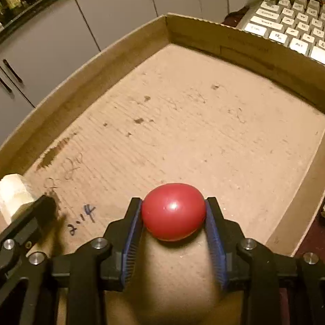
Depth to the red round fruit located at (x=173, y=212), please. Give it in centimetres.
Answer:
10 cm
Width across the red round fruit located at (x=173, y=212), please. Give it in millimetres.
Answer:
33 mm
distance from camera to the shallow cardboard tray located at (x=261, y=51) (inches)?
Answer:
6 in
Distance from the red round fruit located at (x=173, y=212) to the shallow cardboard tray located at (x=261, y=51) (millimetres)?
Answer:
153 mm
